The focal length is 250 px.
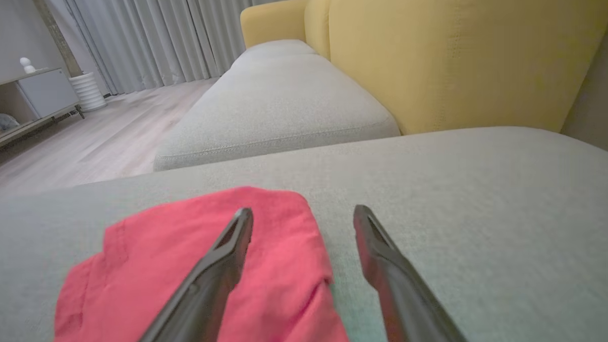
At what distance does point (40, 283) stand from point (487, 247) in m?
0.370

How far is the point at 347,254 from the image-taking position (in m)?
0.190

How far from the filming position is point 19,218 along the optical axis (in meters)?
0.289

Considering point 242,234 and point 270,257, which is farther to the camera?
point 270,257

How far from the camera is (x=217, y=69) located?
3303mm

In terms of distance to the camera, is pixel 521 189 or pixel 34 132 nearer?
pixel 521 189

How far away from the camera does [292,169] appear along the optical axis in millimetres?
320

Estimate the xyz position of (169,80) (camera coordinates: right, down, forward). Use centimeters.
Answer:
(-174.0, -116.0, 328.0)

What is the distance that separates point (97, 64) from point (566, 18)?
13.569 ft

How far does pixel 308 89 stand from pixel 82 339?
676mm

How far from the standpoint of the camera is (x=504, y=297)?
6.00 inches

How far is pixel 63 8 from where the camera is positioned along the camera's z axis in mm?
2684

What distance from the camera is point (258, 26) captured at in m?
2.403

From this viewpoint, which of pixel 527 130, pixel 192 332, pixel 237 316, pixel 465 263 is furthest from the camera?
pixel 527 130

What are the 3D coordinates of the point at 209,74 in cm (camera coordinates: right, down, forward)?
(-122.2, -123.8, 331.7)

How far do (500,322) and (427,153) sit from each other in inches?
8.71

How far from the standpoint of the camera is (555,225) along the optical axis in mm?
197

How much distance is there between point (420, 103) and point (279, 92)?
0.360 m

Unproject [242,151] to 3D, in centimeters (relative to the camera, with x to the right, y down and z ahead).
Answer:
(-12.5, -3.9, 51.0)

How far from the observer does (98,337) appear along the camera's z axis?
0.118 meters

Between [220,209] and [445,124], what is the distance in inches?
18.25

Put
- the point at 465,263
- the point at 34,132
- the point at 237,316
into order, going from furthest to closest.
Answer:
the point at 34,132, the point at 465,263, the point at 237,316

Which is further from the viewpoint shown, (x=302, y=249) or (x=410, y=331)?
(x=302, y=249)
